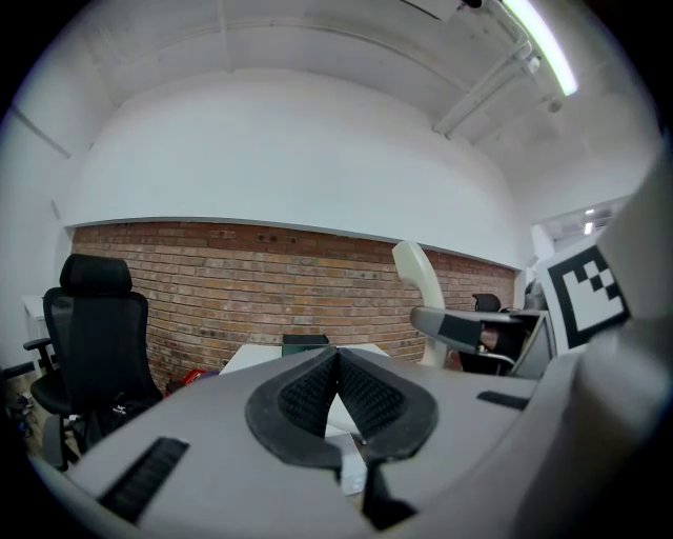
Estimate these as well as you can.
[request] Which is nearer to us in this shot, the spot at <446, 281> or the handset at <419, 276>?
[reply] the handset at <419, 276>
[request] Which one is closer to the lens, the spot at <211, 284> or the spot at <378, 181>, in this image?
[reply] the spot at <211, 284>
[request] Looking at this photo, what's the depth of the spot at <331, 248>? Use mm.
[reply] around 981 millimeters
[request] Checking: how far is the spot at <404, 340> from my camera right now? Use mm.
[reply] around 1053 millimeters
[request] Give me the direct distance from the handset at <419, 276> to the spot at <404, 340>. Use mm.
[reply] around 1094 millimeters
[request] please estimate depth for the spot at <434, 243>
Use mm.
[reply] around 1025 millimeters
[request] Compute the depth of the spot at <376, 280> in camera coordinates. Use mm.
[reply] around 1038 millimeters
